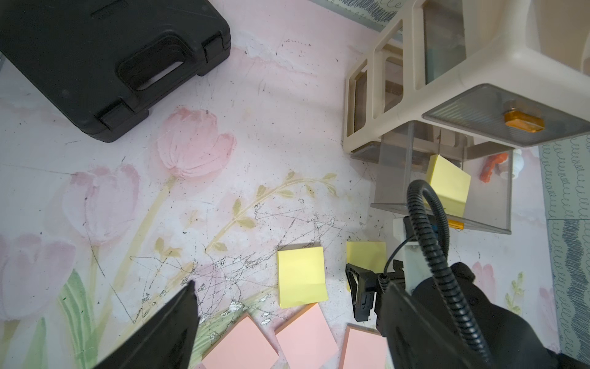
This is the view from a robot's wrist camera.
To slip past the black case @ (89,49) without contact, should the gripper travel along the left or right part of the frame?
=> right
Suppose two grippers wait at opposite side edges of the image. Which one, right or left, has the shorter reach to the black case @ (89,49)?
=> left
